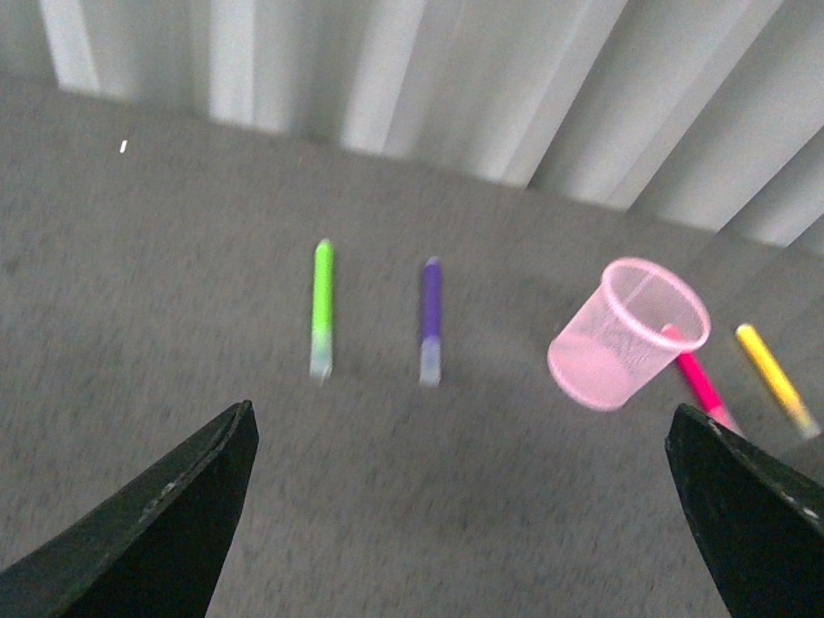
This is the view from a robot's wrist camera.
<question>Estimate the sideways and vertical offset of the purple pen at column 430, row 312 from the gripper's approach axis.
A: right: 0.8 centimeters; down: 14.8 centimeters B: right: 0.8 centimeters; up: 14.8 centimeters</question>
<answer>A</answer>
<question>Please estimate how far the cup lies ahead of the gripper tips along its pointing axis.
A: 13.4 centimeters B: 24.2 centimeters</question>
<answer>B</answer>
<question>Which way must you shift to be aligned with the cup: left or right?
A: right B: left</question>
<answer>A</answer>
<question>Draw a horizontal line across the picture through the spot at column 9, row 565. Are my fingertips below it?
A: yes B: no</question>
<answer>B</answer>
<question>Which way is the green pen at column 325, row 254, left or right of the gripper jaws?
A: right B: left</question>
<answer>B</answer>
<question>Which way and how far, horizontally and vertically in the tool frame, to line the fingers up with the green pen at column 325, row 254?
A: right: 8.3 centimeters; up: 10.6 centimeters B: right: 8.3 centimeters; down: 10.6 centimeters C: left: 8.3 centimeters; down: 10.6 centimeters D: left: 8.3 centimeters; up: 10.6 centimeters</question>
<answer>C</answer>
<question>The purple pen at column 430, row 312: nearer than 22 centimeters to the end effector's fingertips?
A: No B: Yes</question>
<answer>A</answer>
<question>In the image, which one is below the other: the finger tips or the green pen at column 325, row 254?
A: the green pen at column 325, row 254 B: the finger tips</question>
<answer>B</answer>
